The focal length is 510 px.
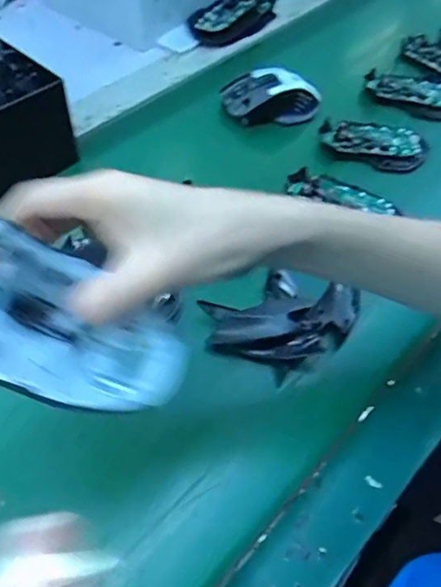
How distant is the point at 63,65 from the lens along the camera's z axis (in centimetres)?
69.0

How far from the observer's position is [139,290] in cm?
23.6

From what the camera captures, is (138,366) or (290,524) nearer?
(138,366)

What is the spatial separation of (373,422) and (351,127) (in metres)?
0.34

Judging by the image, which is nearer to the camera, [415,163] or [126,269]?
[126,269]

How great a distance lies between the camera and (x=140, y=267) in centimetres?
23.4

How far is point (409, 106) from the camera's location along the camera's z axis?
0.62 m

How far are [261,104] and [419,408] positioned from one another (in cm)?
35.7

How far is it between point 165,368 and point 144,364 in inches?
0.42

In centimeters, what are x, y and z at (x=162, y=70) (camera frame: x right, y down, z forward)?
(-7.1, -26.9, 64.1)

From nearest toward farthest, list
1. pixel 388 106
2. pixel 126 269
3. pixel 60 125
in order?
1. pixel 126 269
2. pixel 60 125
3. pixel 388 106

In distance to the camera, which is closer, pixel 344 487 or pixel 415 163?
pixel 344 487

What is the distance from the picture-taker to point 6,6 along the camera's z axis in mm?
733

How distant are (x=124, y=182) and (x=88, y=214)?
2.2cm

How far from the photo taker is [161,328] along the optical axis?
0.820 ft

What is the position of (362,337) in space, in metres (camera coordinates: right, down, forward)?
(0.114, 0.037, 0.416)

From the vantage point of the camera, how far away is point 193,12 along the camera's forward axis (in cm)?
72.5

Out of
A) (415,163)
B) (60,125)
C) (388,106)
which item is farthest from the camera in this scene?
(388,106)

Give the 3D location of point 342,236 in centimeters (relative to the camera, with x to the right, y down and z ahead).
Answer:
(6.1, -2.8, 26.1)

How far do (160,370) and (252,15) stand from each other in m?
0.63

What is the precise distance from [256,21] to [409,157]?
311 millimetres

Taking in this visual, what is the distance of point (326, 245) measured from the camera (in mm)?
259

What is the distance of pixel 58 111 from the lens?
1.620ft
